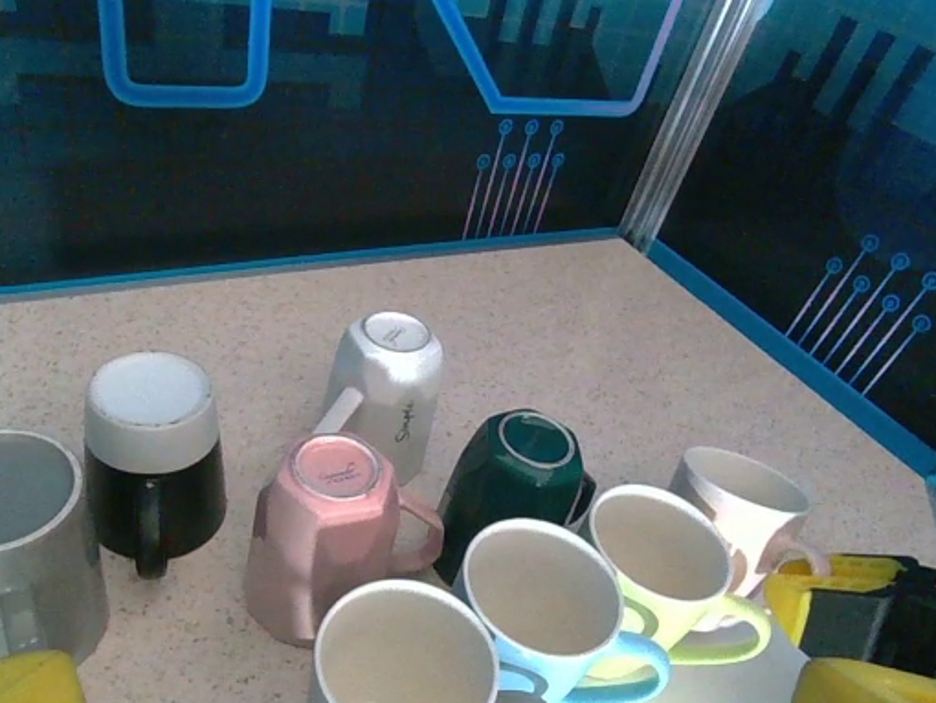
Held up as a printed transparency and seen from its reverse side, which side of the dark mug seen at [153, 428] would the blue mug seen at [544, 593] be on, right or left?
left
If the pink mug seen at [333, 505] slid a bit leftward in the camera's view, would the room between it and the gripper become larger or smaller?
larger
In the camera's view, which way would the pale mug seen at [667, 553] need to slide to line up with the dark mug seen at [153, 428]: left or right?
left
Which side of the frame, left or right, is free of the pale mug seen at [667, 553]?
left
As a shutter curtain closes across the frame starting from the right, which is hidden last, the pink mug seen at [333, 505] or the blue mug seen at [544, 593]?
the pink mug
